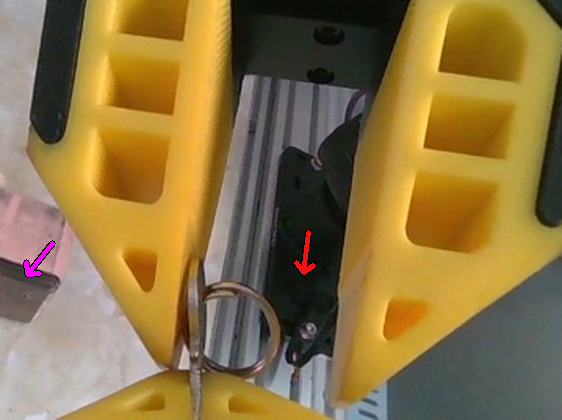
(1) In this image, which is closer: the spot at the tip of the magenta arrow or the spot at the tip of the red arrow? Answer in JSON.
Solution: {"value": "spot at the tip of the magenta arrow"}
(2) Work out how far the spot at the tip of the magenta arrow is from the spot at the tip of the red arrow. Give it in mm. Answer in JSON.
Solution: {"value_mm": 241}
